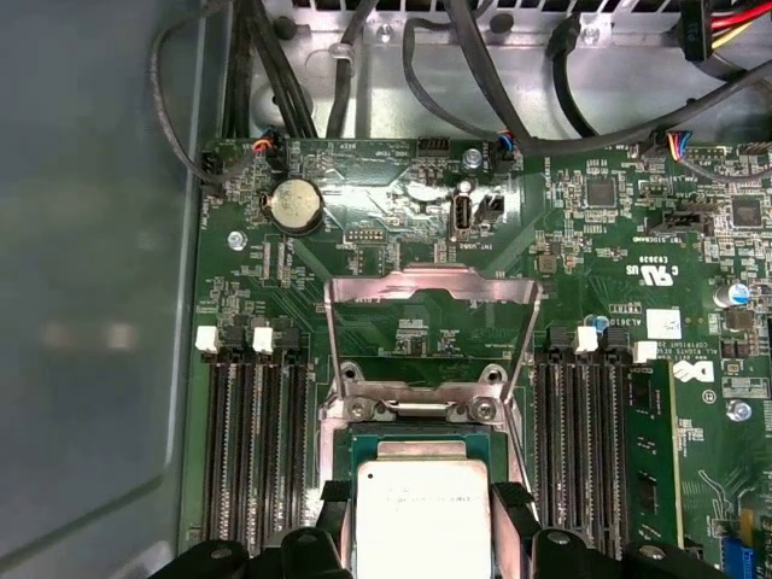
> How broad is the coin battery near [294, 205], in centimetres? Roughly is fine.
2 cm
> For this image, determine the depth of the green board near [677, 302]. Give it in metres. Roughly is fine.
0.19 m
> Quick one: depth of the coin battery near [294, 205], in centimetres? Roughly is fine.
19 cm
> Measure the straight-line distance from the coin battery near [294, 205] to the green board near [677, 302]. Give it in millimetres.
154 mm
